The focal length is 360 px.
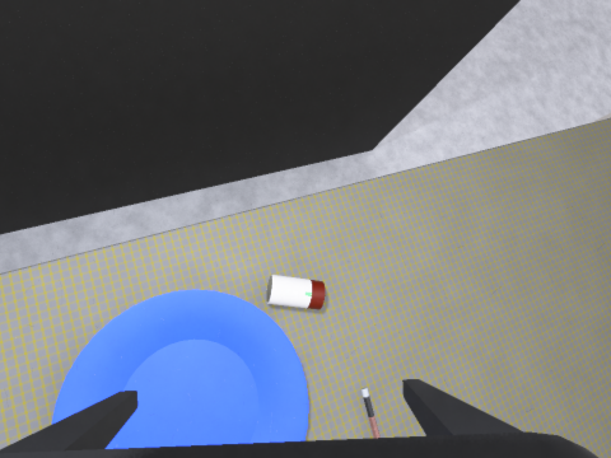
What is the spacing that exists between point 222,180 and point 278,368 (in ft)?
2.983

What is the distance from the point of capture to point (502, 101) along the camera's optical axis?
1.735m

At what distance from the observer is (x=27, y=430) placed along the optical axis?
0.328m

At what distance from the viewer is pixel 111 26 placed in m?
0.501

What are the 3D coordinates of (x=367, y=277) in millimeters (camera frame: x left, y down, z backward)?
(-78, 62, -463)

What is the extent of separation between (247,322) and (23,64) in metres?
0.495

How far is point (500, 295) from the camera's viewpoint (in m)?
0.513

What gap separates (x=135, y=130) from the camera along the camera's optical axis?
76.1 cm

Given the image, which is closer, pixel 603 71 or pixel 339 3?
pixel 339 3

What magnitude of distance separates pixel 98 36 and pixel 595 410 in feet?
2.839

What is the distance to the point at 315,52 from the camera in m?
0.722

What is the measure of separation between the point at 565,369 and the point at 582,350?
43mm

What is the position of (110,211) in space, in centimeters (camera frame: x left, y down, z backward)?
(61.6, -5.3, -112.3)

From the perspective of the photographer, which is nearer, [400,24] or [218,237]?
[218,237]

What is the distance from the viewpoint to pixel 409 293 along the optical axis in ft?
1.555

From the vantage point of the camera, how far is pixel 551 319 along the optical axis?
526 mm

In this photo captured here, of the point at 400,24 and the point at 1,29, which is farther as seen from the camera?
the point at 400,24
